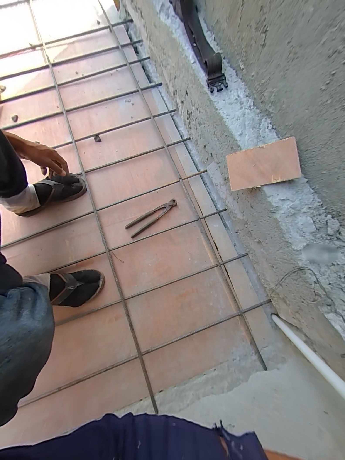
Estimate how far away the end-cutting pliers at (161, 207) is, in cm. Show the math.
Edges: (127, 229), (174, 198)
Physical size across the line of sight ≈ 21.7 cm
Size in the image = √((174 - 127)² + (229 - 198)²) = 56 px
Focal length ≈ 150 px
Depth = focal length · physical size / size in the image = 150 · 21.7 / 56 = 58.1 cm
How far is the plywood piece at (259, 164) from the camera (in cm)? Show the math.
Edges: (227, 171), (298, 156)
Physical size across the line of sight ≈ 15.5 cm
Size in the image = √((298 - 227)² + (171 - 156)²) = 73 px
Depth = focal length · physical size / size in the image = 150 · 15.5 / 73 = 31.8 cm
